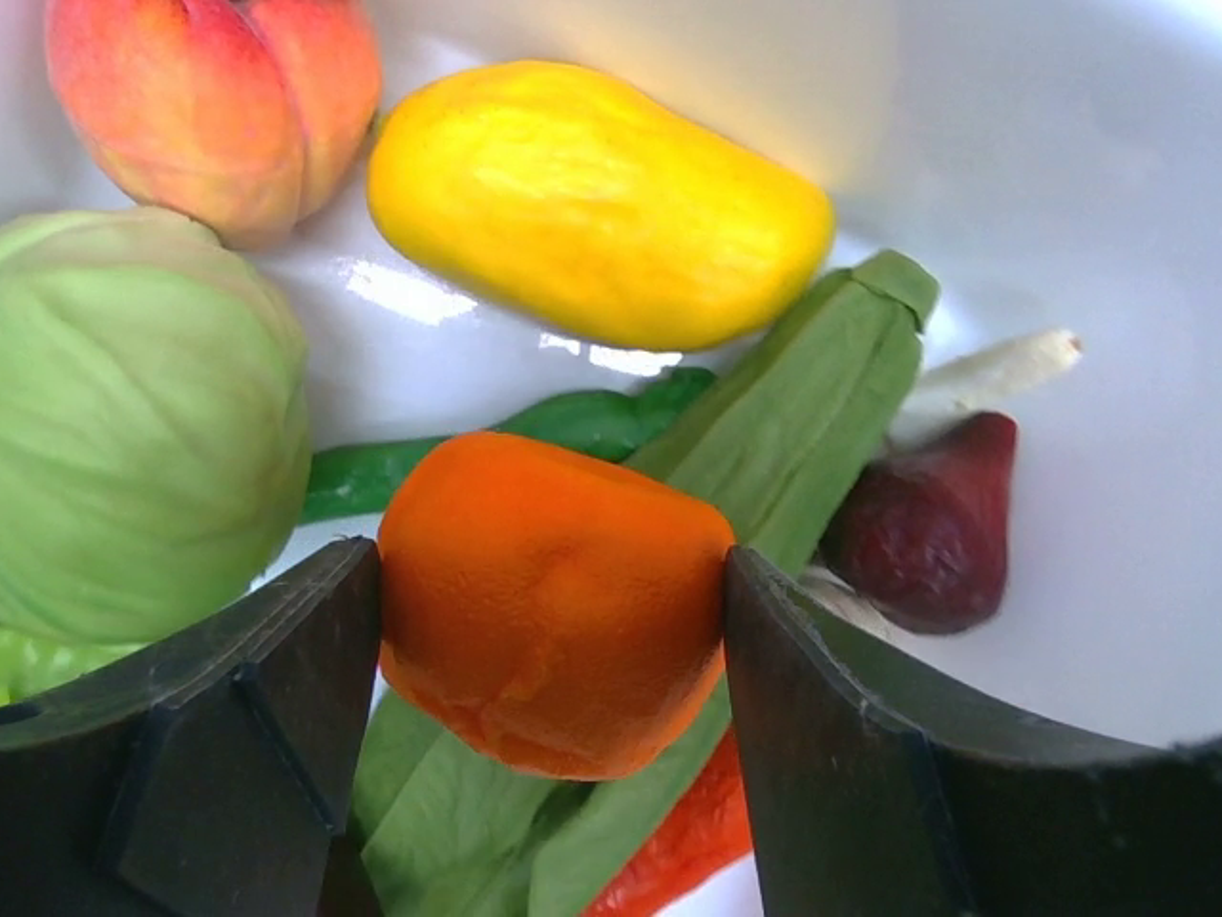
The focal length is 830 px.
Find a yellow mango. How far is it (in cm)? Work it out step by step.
Pixel: (556, 191)
Opposite edges: (386, 120), (799, 291)
Apparent span = sqrt((799 - 386)**2 + (291 - 120)**2) = 447 px
True span ~ 11.2 cm
Distance from the camera = focal length * true span / apparent span = 830 * 11.2 / 447 = 20.8 cm
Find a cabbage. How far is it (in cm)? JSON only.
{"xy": [79, 447], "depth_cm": 15.4}
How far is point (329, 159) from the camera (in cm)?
19.8
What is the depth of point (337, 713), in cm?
11.9
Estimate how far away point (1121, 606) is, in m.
0.185
